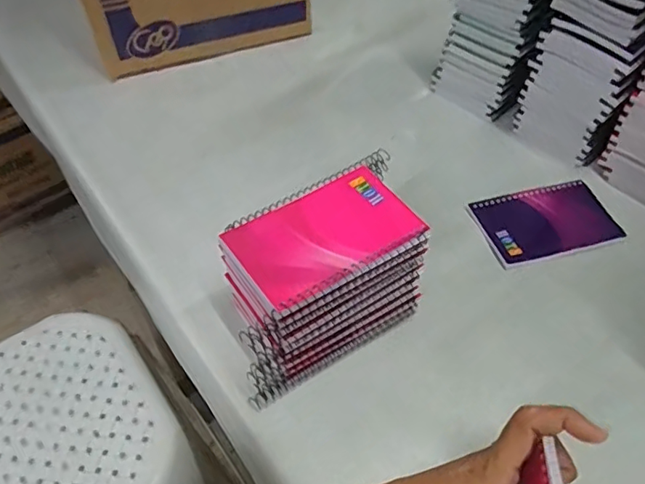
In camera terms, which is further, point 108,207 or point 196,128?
point 196,128

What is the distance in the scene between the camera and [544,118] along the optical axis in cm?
59.8

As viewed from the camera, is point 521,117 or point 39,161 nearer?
point 521,117

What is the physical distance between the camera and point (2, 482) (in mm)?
623

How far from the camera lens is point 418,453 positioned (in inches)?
15.08

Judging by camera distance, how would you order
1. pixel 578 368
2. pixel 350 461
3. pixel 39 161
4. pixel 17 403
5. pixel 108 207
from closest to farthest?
pixel 350 461, pixel 578 368, pixel 108 207, pixel 17 403, pixel 39 161

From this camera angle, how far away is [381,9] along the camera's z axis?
0.854m

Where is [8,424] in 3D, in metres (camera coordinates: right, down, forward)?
(-0.390, 0.226, 0.664)

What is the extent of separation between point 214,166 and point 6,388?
1.344 ft

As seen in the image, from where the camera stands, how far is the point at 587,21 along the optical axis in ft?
1.637

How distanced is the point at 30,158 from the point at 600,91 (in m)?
1.483

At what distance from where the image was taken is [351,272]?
36.0 cm

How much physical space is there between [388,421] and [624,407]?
0.599 ft

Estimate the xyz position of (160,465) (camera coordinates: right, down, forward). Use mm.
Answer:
(-192, 265, 636)

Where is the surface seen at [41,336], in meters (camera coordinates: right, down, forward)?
(-0.384, 0.129, 0.733)

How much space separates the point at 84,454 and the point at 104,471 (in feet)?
0.108

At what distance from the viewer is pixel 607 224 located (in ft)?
1.746

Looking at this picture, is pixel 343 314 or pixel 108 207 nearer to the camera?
pixel 343 314

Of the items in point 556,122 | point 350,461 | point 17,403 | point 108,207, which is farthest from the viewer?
point 17,403

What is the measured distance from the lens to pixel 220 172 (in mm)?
578

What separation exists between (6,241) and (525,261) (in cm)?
157.2

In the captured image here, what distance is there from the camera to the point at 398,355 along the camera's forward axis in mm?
426

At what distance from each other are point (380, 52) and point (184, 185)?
38.4cm
